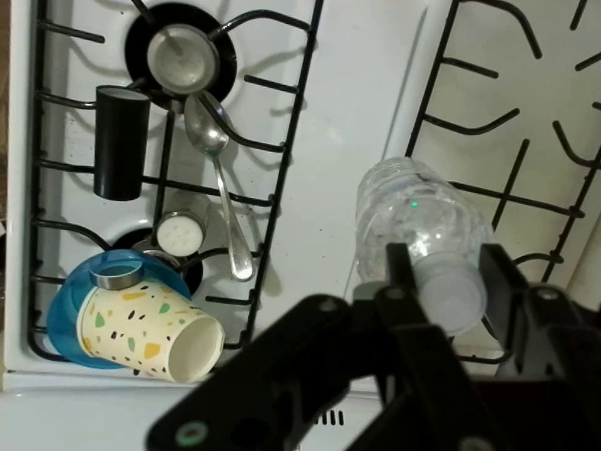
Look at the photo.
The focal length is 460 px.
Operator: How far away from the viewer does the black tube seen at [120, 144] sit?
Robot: Roughly 38.8 centimeters.
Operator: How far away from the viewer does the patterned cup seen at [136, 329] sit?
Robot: Roughly 38.9 centimeters.
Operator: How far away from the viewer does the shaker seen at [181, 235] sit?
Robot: Roughly 42.5 centimeters.
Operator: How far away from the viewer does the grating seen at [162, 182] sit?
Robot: Roughly 45.4 centimeters.
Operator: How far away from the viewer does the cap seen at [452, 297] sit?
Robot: Roughly 16.1 centimeters.
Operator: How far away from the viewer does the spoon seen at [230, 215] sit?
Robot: Roughly 46.2 centimeters.
